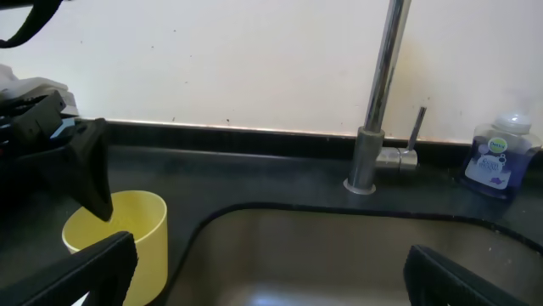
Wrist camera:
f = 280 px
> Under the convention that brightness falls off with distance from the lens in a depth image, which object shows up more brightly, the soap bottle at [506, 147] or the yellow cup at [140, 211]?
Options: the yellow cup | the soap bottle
the yellow cup
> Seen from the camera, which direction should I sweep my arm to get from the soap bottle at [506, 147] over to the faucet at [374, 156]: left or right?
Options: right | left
left
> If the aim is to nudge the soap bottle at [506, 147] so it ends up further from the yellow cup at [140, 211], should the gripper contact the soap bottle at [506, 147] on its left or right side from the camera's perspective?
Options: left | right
left
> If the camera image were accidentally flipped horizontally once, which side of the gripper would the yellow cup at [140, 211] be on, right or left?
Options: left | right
right
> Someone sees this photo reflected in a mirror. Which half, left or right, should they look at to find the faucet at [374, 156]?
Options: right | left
left
